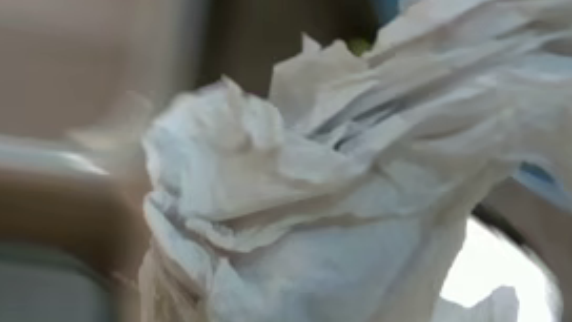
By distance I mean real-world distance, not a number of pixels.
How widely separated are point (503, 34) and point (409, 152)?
22mm

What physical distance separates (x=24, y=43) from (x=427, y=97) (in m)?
0.219

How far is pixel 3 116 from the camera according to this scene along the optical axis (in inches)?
10.50

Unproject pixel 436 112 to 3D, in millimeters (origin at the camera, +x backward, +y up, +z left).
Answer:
(-94, 7, -20)

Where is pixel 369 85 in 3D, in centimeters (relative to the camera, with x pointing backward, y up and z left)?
(-9.4, 1.0, -1.1)

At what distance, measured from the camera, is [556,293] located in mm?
286

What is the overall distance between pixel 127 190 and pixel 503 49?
199mm

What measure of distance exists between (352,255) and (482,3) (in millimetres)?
40

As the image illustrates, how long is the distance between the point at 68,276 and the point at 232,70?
10.5 centimetres

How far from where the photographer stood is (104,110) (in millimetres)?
271

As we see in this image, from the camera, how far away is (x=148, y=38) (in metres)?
0.275

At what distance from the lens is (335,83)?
9.5 centimetres

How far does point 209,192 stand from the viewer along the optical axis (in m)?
0.091

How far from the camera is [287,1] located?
284mm

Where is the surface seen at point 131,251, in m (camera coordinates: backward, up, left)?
(-0.268, -0.036, 0.062)

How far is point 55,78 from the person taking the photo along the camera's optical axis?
27.0cm

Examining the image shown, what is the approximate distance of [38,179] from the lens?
26.7 cm
